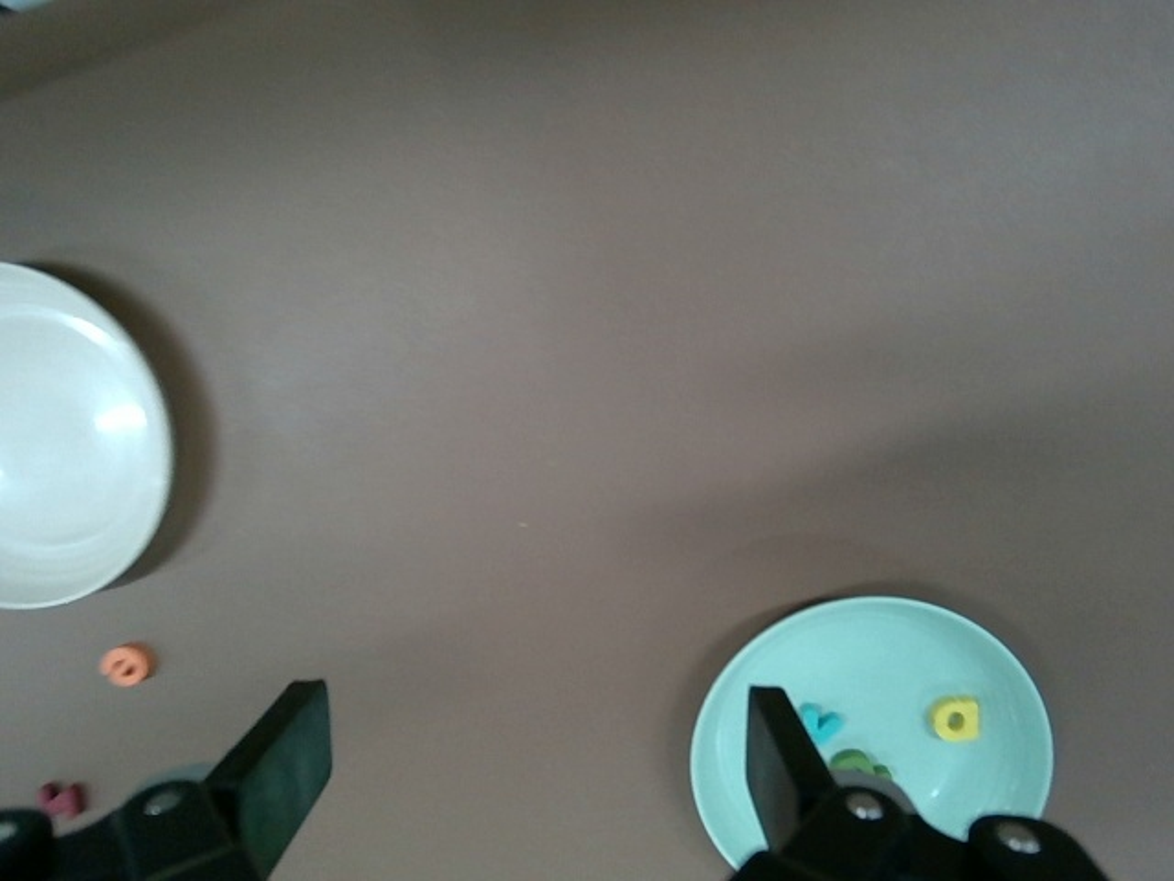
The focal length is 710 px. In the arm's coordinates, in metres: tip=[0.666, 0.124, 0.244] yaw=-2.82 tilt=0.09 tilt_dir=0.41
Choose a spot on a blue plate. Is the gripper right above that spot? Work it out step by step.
Blue plate: pixel (874, 661)
Spot straight below the gripper: (605, 495)
Gap right in the image ≈ 0.152 m
Gap up in the image ≈ -0.096 m
Image right, in the arm's axes = (cos(yaw), sin(yaw)) = (cos(-2.82), sin(-2.82)) = (-0.949, -0.316)
Image up, in the arm's axes = (-sin(yaw), cos(yaw)) = (0.316, -0.949)
Move = gap right * image right + gap up * image up = 0.152 * (-0.949, -0.316) + (-0.096) * (0.316, -0.949) = (-0.175, 0.043) m
New position = tip + move = (0.666, 0.124) + (-0.175, 0.043) = (0.491, 0.167) m
Distance to move = sqrt((-0.175)^2 + 0.043^2) = 0.180 m
Lined up (within 0.02 m)? 0.180 >= 0.02, so no
